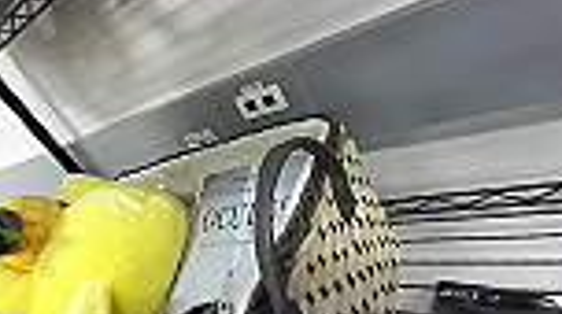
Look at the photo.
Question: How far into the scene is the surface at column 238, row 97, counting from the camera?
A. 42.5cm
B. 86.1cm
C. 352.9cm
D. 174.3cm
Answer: A

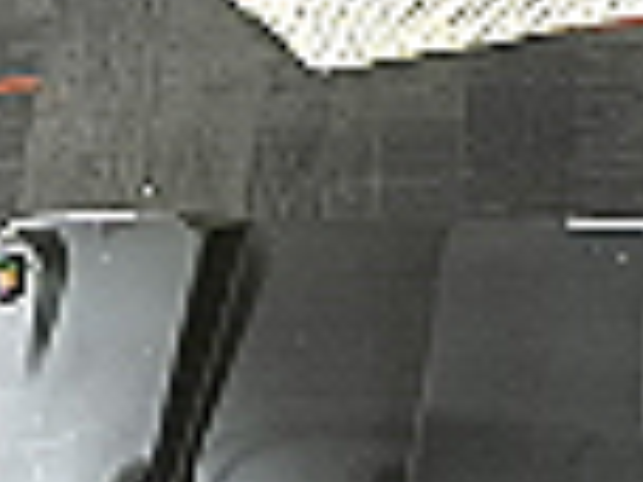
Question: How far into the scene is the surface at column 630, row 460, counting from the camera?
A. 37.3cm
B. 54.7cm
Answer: A

